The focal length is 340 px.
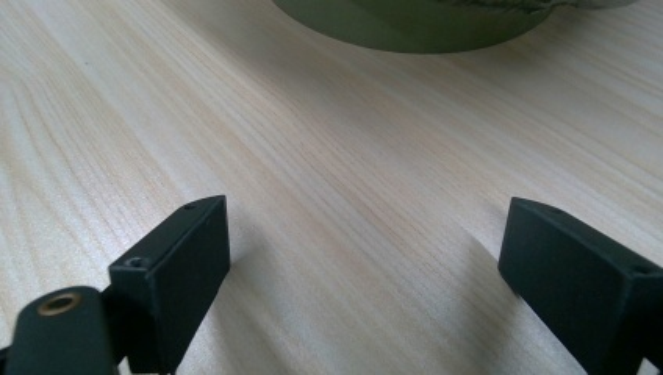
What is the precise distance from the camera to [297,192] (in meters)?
0.114

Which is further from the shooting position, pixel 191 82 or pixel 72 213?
pixel 191 82

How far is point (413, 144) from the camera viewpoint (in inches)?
4.87

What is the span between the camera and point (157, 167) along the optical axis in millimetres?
119

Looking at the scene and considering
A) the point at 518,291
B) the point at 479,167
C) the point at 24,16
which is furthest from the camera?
the point at 24,16

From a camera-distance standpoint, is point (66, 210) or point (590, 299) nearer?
point (590, 299)

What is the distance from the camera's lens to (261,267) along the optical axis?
101 mm

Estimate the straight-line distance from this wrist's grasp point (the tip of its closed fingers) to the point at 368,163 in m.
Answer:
0.017

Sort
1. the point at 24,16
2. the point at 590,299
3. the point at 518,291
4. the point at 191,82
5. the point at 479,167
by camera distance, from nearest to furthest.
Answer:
the point at 590,299 → the point at 518,291 → the point at 479,167 → the point at 191,82 → the point at 24,16

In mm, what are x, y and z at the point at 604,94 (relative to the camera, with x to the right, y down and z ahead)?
(110, -37, 136)

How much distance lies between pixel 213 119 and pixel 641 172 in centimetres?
15.5

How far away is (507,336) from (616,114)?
101mm

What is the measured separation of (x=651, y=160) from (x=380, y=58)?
106mm

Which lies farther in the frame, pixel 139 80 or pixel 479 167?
pixel 139 80

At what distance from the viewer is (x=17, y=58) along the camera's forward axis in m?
0.148

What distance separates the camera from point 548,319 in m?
0.072

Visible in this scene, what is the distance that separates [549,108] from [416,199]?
70mm

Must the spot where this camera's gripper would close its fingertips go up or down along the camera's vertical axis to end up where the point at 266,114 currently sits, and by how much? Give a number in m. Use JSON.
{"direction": "up", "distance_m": 0.034}

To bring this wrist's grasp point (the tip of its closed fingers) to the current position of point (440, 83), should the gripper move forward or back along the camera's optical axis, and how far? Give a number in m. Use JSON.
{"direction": "forward", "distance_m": 0.027}

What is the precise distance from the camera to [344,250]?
104mm

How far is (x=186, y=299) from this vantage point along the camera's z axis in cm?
6.5

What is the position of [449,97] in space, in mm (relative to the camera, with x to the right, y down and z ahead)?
(47, -36, 135)

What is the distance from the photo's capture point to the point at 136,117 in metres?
0.131

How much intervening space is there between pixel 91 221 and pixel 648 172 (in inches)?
7.43

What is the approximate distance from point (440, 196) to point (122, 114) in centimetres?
12.3

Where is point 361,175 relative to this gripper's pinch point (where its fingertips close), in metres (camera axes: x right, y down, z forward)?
(0.002, -0.011, 0.005)

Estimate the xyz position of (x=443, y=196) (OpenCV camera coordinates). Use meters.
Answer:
(0.037, 0.003, 0.113)
